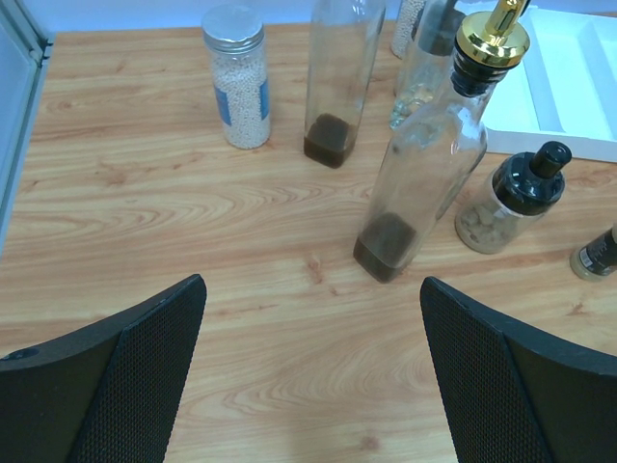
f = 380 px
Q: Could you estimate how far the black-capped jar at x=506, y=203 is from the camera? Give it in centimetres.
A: about 34.7 centimetres
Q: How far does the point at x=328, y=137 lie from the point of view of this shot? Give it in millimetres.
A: about 423 millimetres
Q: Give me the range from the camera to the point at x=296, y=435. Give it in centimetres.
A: about 32.8 centimetres
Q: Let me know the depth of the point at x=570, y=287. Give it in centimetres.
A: about 40.9 centimetres
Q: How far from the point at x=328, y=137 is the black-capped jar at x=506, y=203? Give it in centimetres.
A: about 19.7 centimetres
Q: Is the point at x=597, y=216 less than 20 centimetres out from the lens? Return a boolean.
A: false
